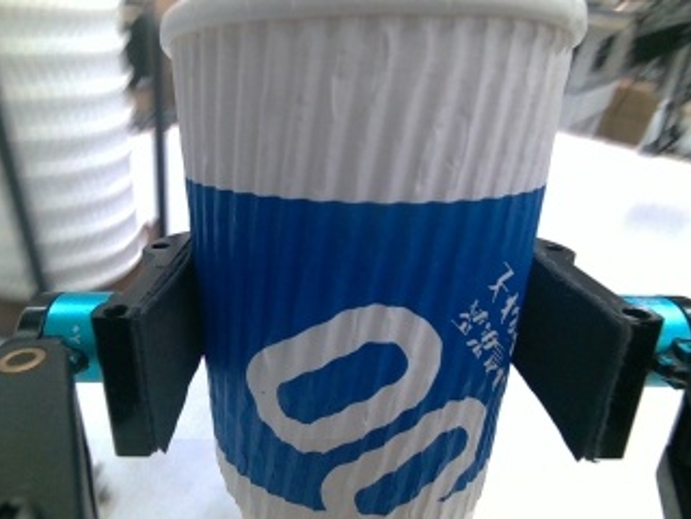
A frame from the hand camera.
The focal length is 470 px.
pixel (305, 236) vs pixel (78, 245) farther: Pixel (78, 245).
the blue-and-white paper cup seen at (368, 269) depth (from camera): 6.1 centimetres.
